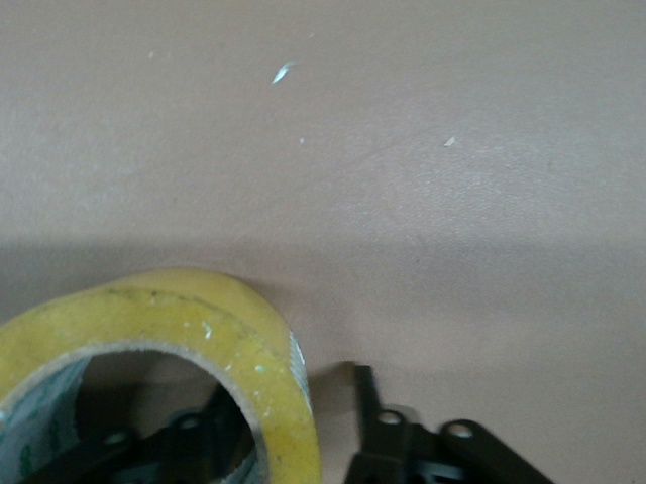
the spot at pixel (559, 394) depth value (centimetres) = 16.2
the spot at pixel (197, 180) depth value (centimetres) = 14.5
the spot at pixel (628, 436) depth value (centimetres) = 16.4
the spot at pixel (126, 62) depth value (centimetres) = 14.0
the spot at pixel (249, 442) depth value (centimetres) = 14.6
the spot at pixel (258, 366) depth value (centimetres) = 10.6
